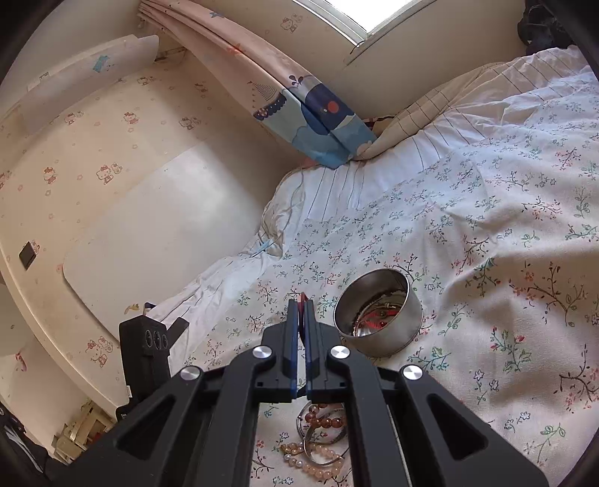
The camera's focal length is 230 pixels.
Where along the depth axis is the surface at (216, 84), counting from the camera? A rough figure will do. Say it as you would aloud.
one hundred thirteen centimetres

please estimate depth for the surface at (371, 303)
A rough figure will do. Say it as you would aloud.
thirty-one centimetres

Depth-wise, which is further back, the surface at (399, 321) or the surface at (252, 228)?
the surface at (252, 228)

Checking: how far is the surface at (242, 157) from my camera right now? A rough figure will do. Say it as you would aloud.
one hundred fifteen centimetres

Guess how far the surface at (186, 125) is from the lens. A rough figure will do. Say it as you would aloud.
one hundred centimetres

From this vantage point, how far off is the surface at (383, 119)? A rough figure will do. Say it as you would aloud.
eighty-eight centimetres

How far is the surface at (371, 303) from the surface at (186, 125)? A rough figure will do. Say it as you would aloud.
one hundred twenty-five centimetres

How far does the surface at (399, 321) sit from the surface at (242, 157)? A rough figure will do. Say it as you would aloud.
one hundred eighteen centimetres

